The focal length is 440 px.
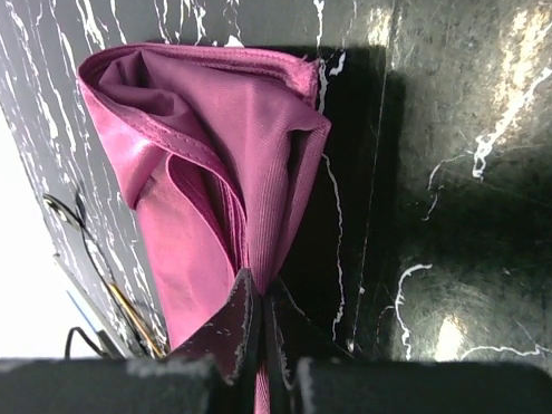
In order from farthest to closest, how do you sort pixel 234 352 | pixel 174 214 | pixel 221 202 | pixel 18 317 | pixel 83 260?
pixel 18 317, pixel 83 260, pixel 174 214, pixel 221 202, pixel 234 352

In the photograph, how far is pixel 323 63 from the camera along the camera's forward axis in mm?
123

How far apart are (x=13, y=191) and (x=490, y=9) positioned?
73.8cm

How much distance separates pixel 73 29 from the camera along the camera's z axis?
26.2 centimetres

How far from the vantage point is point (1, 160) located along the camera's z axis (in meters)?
0.641

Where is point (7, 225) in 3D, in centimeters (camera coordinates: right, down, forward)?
(-43.1, 3.0, 68.6)

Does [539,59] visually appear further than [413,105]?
No

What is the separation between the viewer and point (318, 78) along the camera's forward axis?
0.404 ft

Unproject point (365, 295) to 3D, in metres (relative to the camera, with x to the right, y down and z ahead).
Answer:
(0.030, 0.030, 0.147)

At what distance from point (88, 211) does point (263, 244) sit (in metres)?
0.332

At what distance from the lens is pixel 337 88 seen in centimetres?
12.3

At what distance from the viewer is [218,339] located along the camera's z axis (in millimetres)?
86

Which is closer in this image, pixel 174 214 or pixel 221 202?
pixel 221 202

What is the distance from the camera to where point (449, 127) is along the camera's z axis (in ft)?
0.333

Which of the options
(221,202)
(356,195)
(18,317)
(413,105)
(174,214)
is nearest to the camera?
(413,105)

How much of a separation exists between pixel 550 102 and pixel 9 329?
905 mm

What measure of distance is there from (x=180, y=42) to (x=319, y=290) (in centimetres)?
11.3

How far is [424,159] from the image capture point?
0.360 ft

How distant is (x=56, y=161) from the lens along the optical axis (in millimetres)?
439

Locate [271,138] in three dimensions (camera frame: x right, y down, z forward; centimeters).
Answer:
(-0.1, -2.0, 12.7)

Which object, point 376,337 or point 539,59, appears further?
point 376,337

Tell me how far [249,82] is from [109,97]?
0.208 ft

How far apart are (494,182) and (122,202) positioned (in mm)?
271
